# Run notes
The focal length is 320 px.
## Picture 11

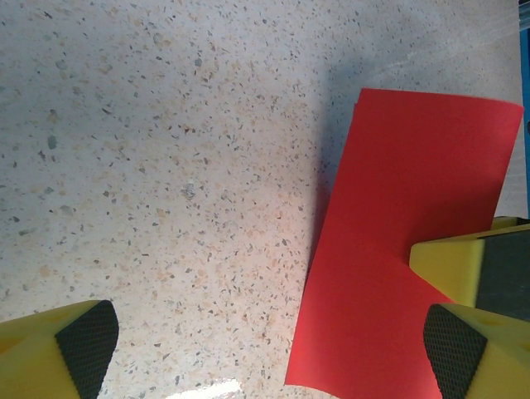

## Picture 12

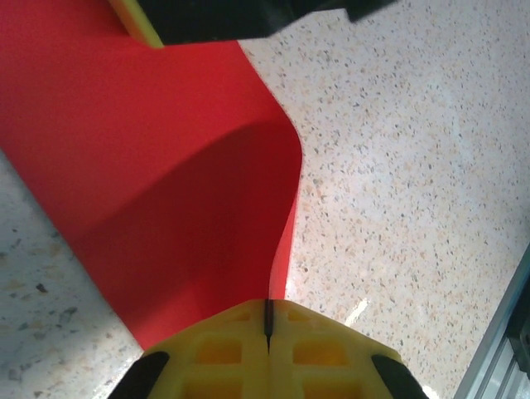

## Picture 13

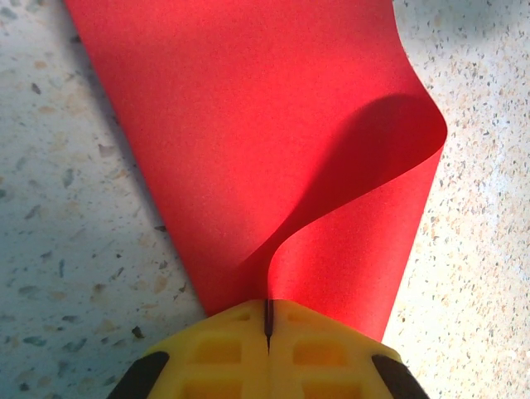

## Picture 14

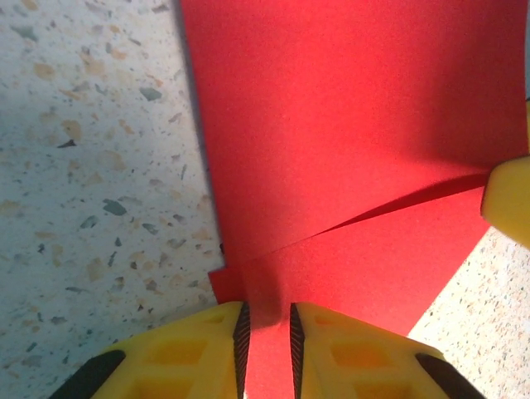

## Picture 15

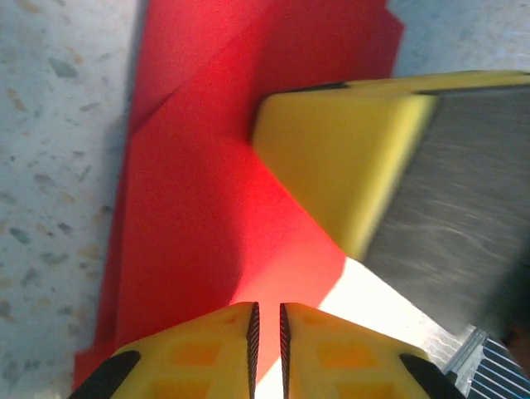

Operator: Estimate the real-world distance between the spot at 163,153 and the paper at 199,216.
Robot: ~1.9 cm.
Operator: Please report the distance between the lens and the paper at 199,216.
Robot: ~8.2 cm.
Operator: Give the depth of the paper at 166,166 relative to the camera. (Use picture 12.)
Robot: ~12.3 cm.
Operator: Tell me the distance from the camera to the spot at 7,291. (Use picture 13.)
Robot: ~6.2 cm.
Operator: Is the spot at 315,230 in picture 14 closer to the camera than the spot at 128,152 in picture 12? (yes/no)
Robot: Yes.
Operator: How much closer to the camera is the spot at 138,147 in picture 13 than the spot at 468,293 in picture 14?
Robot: 8.6 cm.
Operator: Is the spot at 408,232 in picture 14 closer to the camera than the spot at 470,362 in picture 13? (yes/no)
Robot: Yes.
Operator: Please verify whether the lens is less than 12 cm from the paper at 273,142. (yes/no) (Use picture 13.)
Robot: Yes.
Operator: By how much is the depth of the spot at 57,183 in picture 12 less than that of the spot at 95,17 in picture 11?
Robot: 4.2 cm.
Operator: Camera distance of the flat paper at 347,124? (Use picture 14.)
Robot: ~9.0 cm.
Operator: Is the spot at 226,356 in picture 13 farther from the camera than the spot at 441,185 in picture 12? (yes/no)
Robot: No.
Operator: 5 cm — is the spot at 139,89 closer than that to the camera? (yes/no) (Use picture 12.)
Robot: No.
